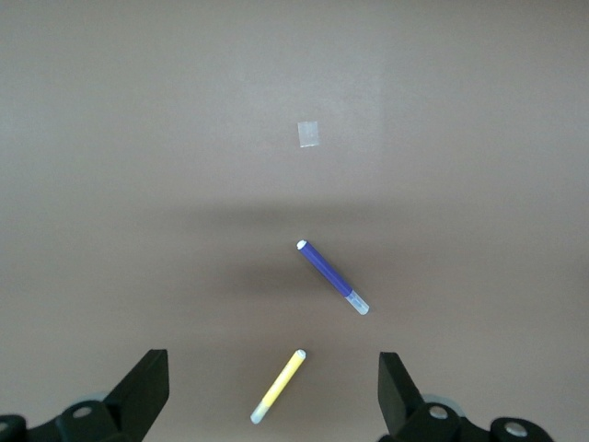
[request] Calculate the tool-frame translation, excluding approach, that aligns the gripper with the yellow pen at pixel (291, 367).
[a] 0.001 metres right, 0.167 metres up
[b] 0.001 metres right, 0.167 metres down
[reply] b
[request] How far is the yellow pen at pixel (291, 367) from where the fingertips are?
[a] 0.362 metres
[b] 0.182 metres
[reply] a
